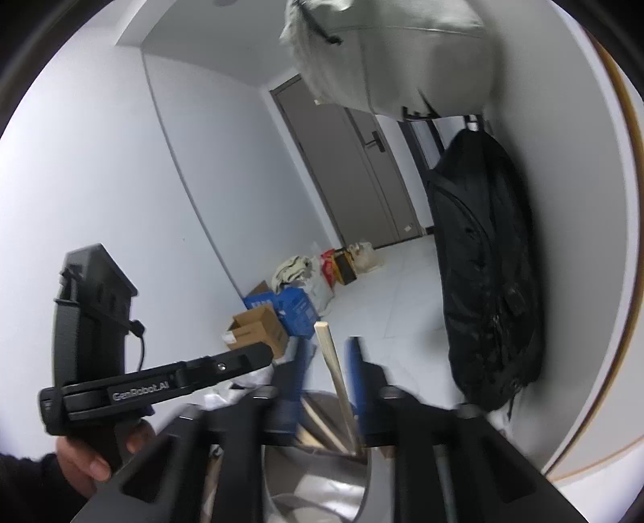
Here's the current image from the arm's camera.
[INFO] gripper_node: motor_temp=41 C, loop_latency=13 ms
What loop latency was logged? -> The logged loop latency was 13 ms.
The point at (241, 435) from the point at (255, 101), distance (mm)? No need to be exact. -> 2648 mm.
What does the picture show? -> A wide-angle view from a hand-held gripper shows its jaws around a wooden stick above a metal container, in a white-walled room with a door and hanging bags.
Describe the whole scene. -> A person's hand is at the lower left beside a black gripper device, whose jaws are near a wooden stick and a shiny metal container. Two bags, one pale and one black, hang along the right side. Boxes and plastic bags sit on the pale floor near a grey door in the background.
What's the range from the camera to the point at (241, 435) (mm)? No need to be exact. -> 61 mm.
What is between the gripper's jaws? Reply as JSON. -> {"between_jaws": "light wooden stick"}
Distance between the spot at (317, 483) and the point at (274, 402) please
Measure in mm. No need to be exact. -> 186 mm.
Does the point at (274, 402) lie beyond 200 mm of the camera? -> Nope.
